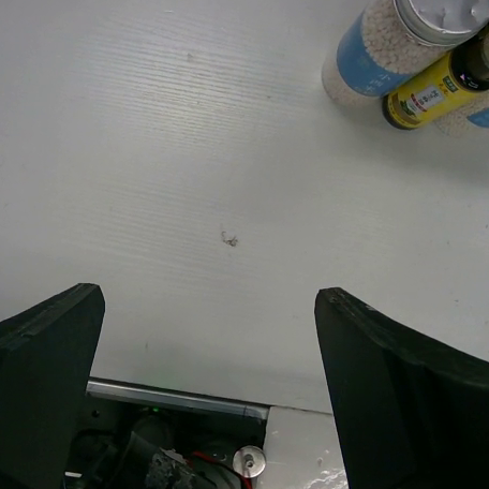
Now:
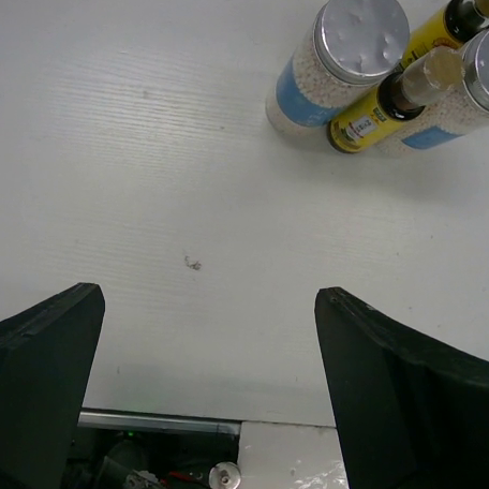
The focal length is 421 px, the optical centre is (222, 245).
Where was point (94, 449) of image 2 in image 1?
[118, 422]
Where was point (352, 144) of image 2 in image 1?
[411, 118]
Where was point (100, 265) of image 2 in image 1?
[133, 235]
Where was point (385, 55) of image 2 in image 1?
[473, 11]
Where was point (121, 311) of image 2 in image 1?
[153, 284]
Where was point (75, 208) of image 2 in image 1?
[111, 174]
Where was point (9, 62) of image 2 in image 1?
[49, 17]
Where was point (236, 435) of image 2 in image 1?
[263, 420]
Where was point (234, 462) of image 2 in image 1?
[259, 447]
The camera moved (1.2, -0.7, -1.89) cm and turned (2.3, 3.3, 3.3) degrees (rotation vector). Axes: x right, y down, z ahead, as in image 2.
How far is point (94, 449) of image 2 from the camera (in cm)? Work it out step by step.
In image 1: (118, 422)
Lens distortion: small
Corrected for the turn = (118, 422) rotated by (-2.3, -3.3, -3.3) degrees = (101, 452)
Shift in x = 101 − 94 = 7 px, too small to triangulate
Depth ≈ 35.9 cm
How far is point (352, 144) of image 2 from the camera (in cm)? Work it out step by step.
In image 1: (411, 118)
Lens distortion: small
Corrected for the turn = (411, 118) rotated by (-2.3, -3.3, -3.3) degrees = (374, 129)
Shift in x = 374 − 352 = 22 px
Pixels from centre = 374 − 222 = 152 px
Depth = (focal length × move right − pixels from centre × move ahead) ÷ shift = (421 × 1.2 − 152 × (-1.89)) ÷ 22 = (505.2 − (-287.28)) ÷ 22 = 792.48 ÷ 22 = 36.0 cm
